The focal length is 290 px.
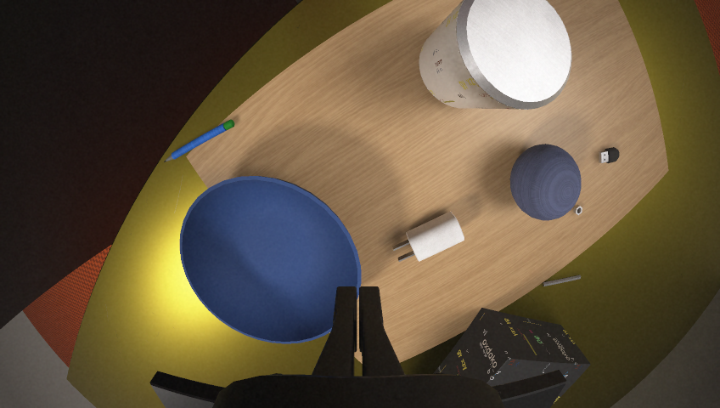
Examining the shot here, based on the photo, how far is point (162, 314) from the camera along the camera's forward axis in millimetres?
312

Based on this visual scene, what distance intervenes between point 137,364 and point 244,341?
0.929 feet

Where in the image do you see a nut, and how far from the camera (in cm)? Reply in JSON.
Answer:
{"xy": [579, 209], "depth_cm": 25.8}

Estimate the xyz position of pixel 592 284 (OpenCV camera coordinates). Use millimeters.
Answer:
(313, 108, 292)

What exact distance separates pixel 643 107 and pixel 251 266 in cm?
49.4

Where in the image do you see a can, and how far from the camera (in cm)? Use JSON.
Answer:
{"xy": [497, 55], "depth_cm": 12.0}

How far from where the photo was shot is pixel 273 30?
0.698ft

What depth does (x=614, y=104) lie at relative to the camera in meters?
0.221

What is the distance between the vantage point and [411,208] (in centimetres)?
26.1

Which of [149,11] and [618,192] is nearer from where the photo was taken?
[618,192]

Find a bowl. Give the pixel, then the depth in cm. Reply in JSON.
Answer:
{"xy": [267, 258], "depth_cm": 27.5}

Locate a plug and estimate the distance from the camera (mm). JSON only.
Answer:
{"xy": [432, 237], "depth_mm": 240}

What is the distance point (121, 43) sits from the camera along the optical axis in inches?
12.63

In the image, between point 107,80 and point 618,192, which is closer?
point 618,192

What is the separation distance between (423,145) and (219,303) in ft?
0.810

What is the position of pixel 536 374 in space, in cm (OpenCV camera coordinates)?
(18.5, 17.9, 22.9)

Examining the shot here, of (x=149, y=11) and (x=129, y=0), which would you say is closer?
(x=129, y=0)

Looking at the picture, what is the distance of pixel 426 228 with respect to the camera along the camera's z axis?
24.8 centimetres

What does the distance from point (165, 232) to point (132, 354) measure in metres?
0.307

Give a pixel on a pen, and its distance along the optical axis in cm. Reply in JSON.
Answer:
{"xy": [201, 139], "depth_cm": 23.5}

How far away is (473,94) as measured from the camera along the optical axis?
149 millimetres

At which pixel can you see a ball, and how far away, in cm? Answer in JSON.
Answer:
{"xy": [545, 182], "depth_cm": 19.1}

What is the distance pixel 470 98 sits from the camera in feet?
0.521
